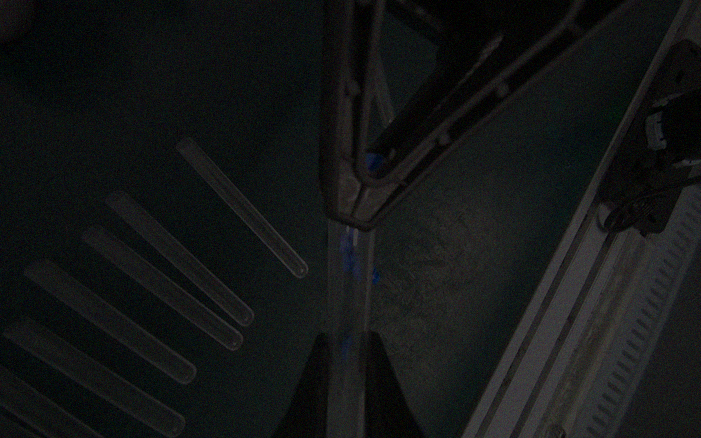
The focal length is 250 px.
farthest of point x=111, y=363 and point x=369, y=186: Point x=111, y=363
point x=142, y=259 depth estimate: 8.1 in
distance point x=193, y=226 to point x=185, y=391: 5.0 in
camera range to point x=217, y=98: 8.7 in
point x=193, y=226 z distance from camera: 8.3 in
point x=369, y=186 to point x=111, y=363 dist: 10.3 in
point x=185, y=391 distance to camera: 7.9 in
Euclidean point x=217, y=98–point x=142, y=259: 5.7 in
